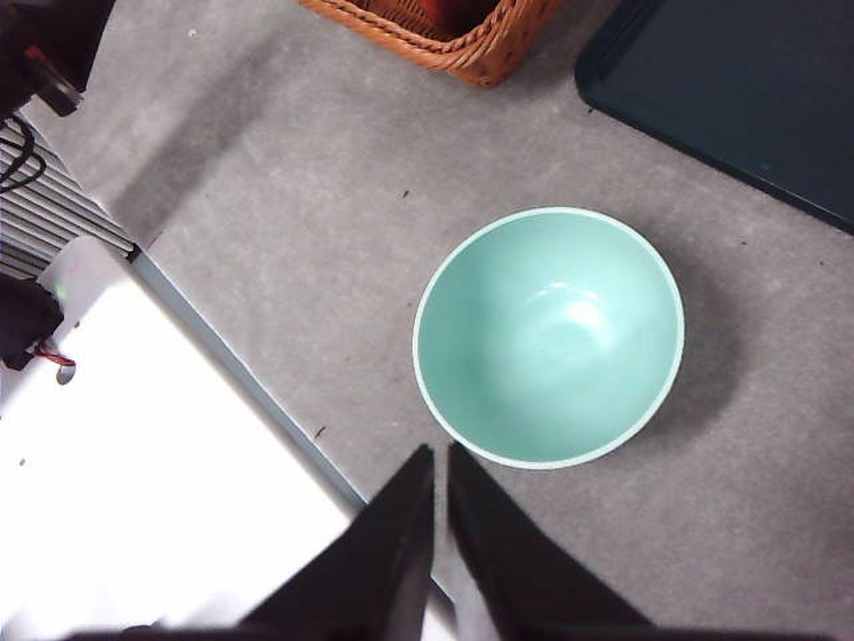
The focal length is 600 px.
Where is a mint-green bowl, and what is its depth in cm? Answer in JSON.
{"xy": [550, 334], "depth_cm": 31.8}
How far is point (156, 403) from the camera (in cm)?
40.8
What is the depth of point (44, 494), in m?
0.421
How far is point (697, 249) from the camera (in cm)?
30.6
